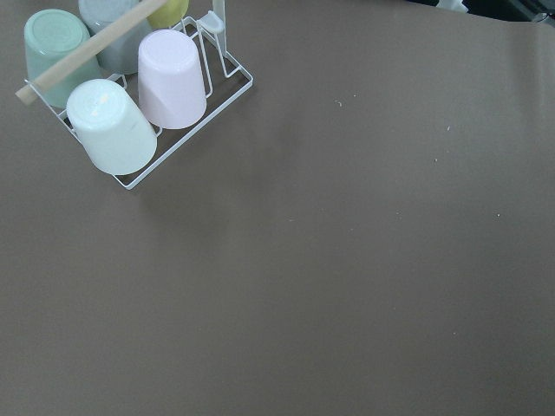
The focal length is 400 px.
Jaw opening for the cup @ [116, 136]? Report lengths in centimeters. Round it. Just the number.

7

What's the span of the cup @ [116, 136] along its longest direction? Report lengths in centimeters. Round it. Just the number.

10

